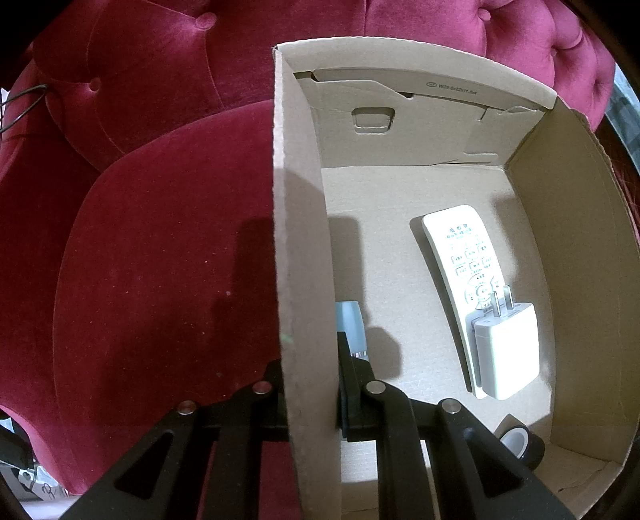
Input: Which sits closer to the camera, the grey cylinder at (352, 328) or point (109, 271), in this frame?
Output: I'd say the grey cylinder at (352, 328).
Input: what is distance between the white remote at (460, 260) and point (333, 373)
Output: About 11.7 cm.
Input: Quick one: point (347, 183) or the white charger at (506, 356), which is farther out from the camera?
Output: Point (347, 183) is further.
